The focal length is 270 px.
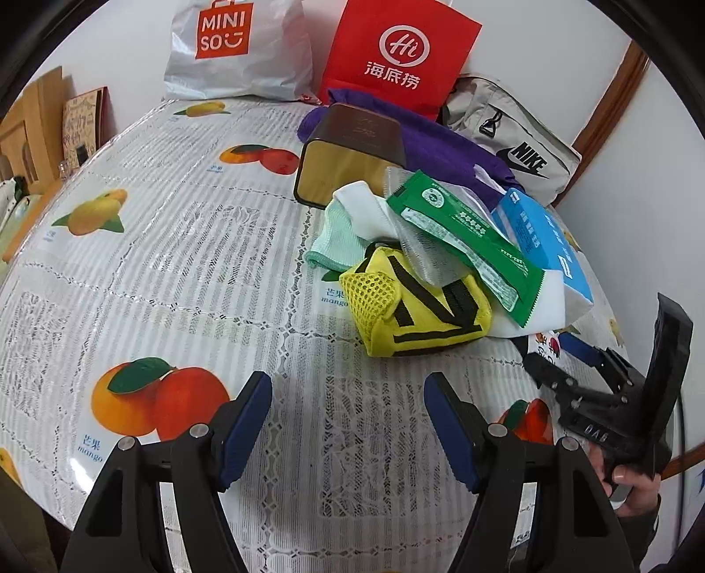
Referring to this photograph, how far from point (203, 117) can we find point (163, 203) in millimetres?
196

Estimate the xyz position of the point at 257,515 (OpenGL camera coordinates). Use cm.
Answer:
(-4.2, -9.8, -9.3)

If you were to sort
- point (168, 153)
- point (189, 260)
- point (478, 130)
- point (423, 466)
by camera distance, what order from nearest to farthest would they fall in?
point (423, 466), point (189, 260), point (168, 153), point (478, 130)

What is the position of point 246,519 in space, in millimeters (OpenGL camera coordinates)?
(-48, -99, -91)

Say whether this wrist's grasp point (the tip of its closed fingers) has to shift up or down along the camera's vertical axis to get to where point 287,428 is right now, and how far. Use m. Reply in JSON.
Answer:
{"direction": "down", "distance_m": 0.025}

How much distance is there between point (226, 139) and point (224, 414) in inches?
11.53

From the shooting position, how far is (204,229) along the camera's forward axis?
6.66 inches

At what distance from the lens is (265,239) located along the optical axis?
0.181 metres

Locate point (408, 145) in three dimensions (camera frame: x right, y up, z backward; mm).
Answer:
(68, 183, -263)

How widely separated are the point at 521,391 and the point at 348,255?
0.561ft

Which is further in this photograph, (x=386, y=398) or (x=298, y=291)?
(x=298, y=291)

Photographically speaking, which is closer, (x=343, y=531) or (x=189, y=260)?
(x=343, y=531)

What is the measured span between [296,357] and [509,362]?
0.165 m

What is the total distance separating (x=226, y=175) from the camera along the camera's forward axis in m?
0.207

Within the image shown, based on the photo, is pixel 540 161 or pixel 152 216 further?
pixel 540 161

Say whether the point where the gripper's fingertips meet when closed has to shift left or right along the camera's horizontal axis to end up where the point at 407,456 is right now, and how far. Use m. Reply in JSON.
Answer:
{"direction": "right", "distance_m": 0.033}

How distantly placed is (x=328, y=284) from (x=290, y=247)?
4.0 cm

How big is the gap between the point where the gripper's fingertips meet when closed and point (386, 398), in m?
0.031

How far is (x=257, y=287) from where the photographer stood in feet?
0.518

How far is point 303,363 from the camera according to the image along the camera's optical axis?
142 millimetres

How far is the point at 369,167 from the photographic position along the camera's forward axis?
0.179 meters

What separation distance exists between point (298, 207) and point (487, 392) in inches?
7.98

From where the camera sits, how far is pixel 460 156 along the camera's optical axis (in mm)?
407

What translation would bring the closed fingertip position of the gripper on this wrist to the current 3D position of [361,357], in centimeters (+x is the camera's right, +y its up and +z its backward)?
(0.8, 0.5, -2.4)

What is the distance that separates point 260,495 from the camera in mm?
100

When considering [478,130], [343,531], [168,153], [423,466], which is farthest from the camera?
[478,130]

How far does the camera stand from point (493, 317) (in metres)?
0.174
